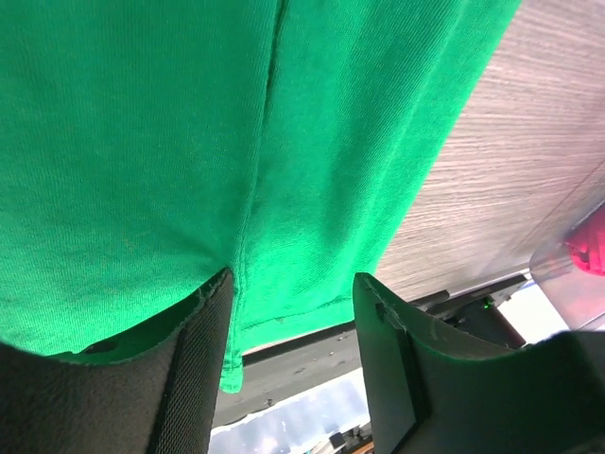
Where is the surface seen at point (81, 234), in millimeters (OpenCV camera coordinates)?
(-66, 1, 110)

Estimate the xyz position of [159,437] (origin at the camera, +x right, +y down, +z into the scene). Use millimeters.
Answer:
(-28, 40, 71)

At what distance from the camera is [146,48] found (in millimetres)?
83

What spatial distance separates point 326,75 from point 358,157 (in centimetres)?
3.6

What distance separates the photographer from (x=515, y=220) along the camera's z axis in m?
0.30

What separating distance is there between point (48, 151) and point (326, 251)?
0.12 m

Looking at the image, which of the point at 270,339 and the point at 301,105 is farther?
the point at 270,339

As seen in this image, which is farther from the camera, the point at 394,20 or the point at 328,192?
the point at 328,192

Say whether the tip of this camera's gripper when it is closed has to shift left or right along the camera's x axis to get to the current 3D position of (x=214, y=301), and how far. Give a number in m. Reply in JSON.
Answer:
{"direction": "left", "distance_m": 0.024}

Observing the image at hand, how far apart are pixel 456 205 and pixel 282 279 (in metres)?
0.12

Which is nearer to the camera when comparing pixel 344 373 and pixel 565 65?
pixel 565 65

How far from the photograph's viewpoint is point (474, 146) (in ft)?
0.60

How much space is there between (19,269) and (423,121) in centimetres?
14.6

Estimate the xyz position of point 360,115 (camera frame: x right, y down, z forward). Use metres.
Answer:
(0.019, -0.038, 0.125)

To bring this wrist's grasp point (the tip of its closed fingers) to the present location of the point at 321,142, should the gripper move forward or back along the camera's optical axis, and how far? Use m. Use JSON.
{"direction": "back", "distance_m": 0.022}

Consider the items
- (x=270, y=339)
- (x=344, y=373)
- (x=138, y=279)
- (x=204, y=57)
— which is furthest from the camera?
(x=344, y=373)

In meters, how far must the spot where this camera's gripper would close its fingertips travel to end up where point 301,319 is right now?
0.08

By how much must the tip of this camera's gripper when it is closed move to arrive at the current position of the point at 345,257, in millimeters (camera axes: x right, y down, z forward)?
(24, -4, 35)

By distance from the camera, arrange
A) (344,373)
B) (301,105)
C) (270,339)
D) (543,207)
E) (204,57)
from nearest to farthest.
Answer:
(204,57), (301,105), (270,339), (543,207), (344,373)

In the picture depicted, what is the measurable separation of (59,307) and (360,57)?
0.13 metres

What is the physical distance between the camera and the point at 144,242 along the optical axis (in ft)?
0.41

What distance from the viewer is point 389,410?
92 mm

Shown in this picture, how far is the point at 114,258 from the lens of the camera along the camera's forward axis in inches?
4.85

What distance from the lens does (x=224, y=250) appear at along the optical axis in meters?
0.14

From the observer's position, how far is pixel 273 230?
14.8 centimetres

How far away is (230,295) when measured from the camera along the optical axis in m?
0.14

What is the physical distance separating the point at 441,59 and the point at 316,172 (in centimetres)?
5.7
